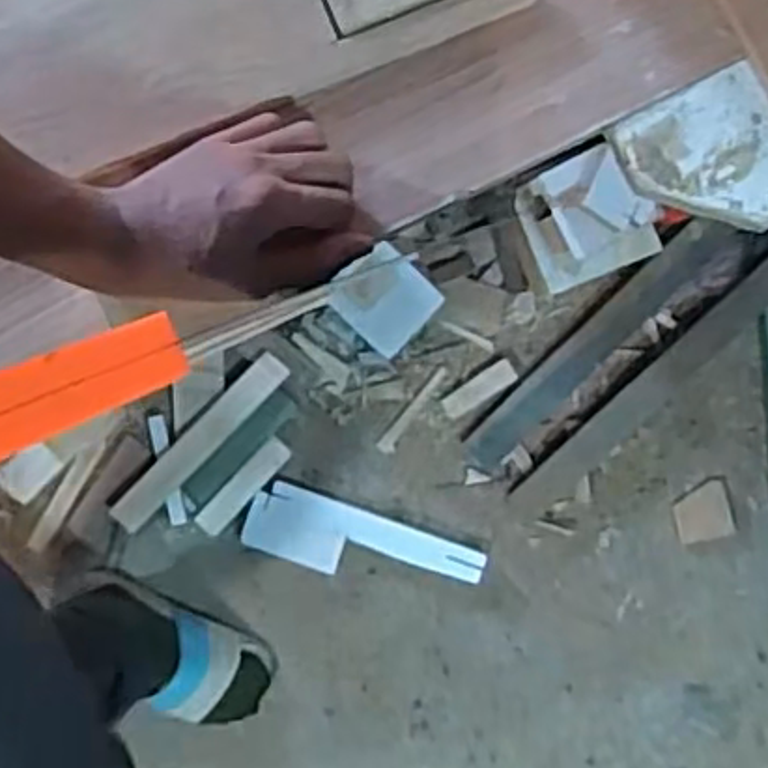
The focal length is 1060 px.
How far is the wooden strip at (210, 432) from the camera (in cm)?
123.2
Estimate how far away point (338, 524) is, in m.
1.240
